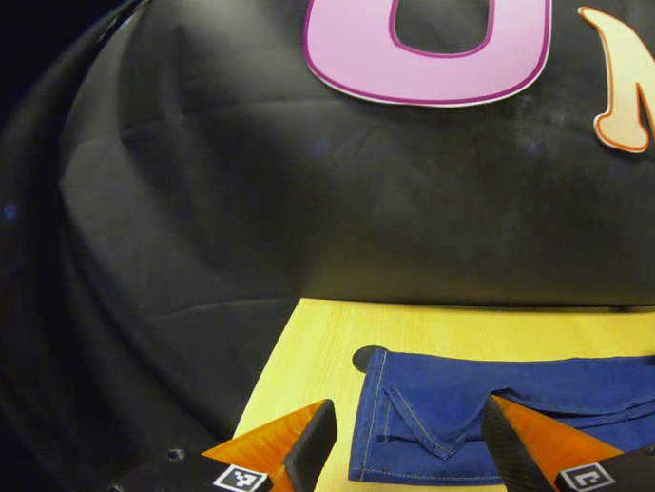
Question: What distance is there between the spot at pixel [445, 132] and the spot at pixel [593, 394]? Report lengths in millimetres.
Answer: 392

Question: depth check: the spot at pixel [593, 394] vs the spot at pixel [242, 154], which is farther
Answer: spot at pixel [242, 154]

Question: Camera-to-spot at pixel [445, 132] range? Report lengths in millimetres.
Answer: 301

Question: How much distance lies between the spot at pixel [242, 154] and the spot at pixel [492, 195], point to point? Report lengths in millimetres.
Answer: 318

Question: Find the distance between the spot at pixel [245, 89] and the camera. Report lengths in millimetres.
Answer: 324

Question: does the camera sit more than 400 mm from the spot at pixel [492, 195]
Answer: No

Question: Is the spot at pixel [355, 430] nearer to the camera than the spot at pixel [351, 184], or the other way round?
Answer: spot at pixel [355, 430]

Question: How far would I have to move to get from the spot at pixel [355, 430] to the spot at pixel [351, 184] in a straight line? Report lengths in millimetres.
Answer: 311

